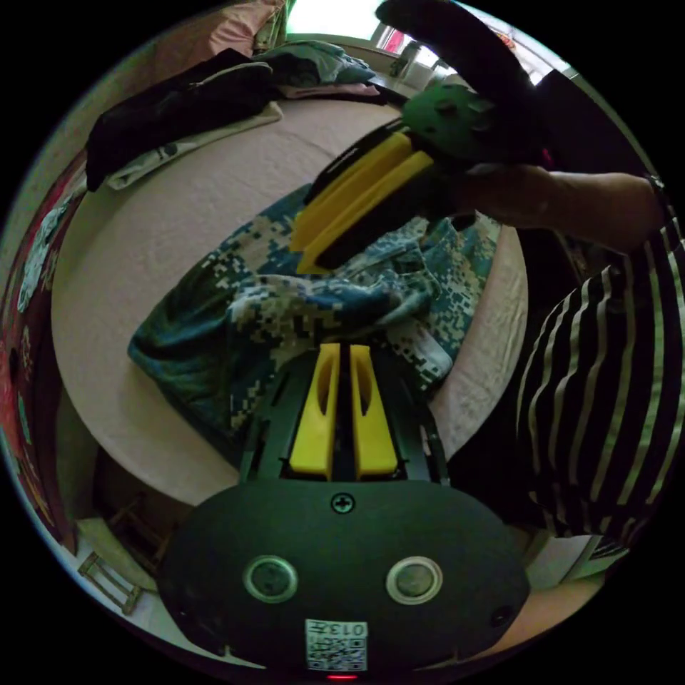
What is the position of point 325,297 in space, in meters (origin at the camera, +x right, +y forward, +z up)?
(-0.013, 0.134, 0.034)

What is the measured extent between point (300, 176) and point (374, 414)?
9.25 inches

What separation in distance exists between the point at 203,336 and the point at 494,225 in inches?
16.49

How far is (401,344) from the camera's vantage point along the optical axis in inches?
6.26

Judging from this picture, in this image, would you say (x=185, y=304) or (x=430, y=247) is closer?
(x=185, y=304)

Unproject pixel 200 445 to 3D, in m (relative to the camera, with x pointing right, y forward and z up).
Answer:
(-0.109, 0.117, -0.074)

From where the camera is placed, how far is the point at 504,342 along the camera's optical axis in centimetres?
21.2

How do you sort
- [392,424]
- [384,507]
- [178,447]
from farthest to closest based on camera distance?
1. [178,447]
2. [392,424]
3. [384,507]

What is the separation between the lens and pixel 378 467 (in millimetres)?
60

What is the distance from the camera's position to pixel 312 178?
168mm

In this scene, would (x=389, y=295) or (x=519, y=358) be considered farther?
(x=519, y=358)

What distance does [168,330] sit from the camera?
113mm

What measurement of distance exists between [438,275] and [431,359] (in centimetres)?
9.2

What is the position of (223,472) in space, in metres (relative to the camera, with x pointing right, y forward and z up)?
(-0.093, 0.119, -0.095)

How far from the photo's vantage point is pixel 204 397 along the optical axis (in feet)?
0.379

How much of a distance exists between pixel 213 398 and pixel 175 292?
0.279 feet

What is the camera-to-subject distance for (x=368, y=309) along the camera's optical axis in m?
0.142

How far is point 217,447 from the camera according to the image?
0.392 feet

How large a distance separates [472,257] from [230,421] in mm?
302

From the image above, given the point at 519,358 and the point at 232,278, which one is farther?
the point at 519,358

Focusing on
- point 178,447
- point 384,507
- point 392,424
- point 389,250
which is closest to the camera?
point 384,507

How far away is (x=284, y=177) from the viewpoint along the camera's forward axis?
16.1cm

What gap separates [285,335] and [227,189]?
0.172 meters
